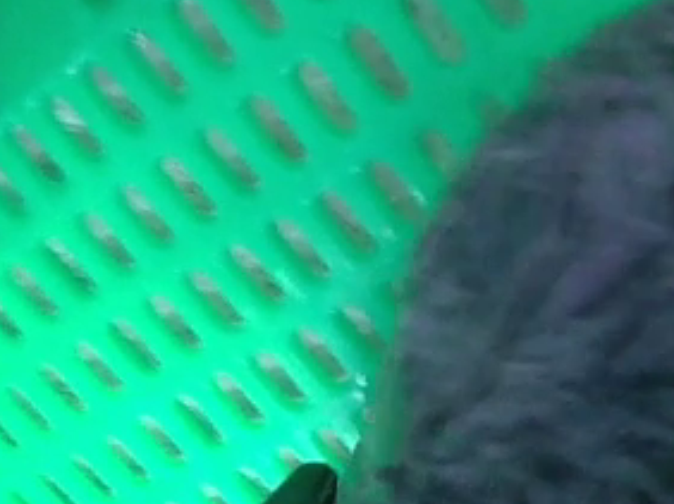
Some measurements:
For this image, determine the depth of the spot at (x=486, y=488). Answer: Around 61 mm
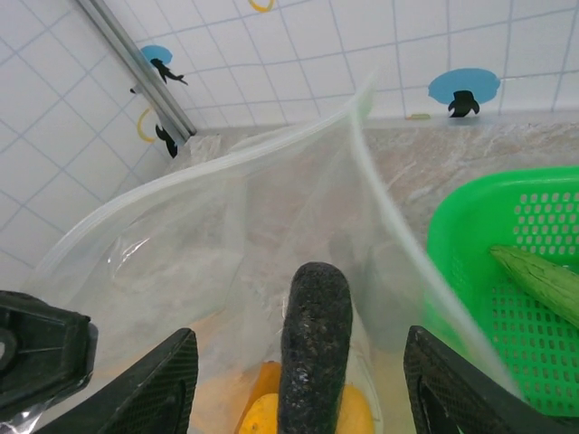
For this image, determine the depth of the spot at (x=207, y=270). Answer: Around 488 mm
